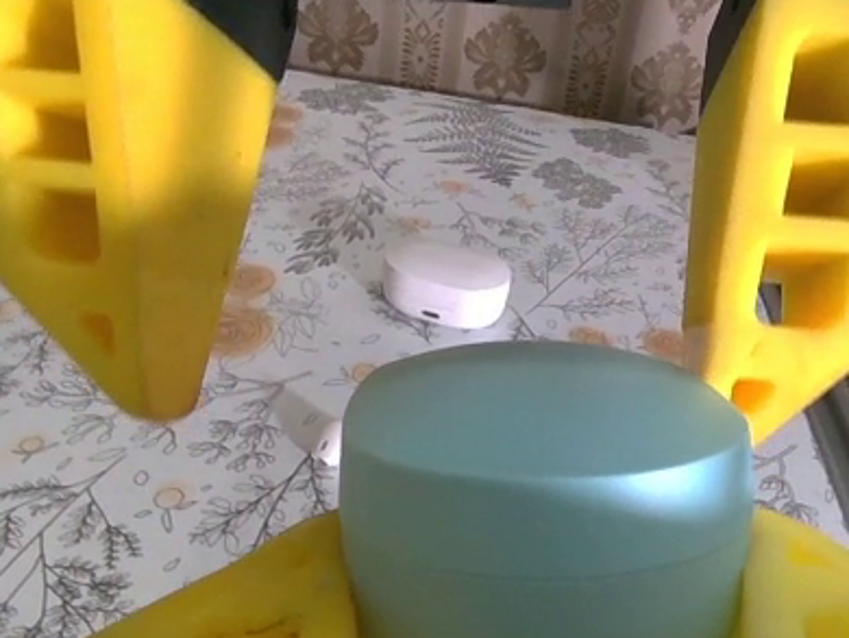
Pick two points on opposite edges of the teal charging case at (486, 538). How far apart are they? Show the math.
Real size ~ 3.5 cm
Edge pixels: (342, 538), (749, 538)
Size in the image = 749 - 342 = 407 px
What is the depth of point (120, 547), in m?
0.258
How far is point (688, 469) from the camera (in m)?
0.068
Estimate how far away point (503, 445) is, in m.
0.068
